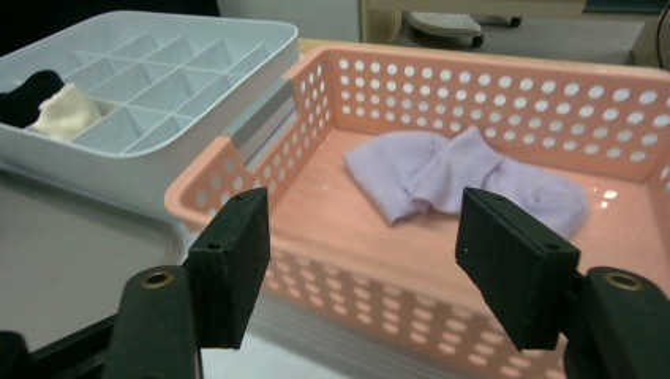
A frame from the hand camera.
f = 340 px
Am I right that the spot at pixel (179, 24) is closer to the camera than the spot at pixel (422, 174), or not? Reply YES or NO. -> NO
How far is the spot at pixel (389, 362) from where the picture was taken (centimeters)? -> 19.3
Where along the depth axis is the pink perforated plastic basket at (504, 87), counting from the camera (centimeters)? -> 26.4
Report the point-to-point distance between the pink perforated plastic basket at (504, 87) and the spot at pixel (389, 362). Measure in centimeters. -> 21.5
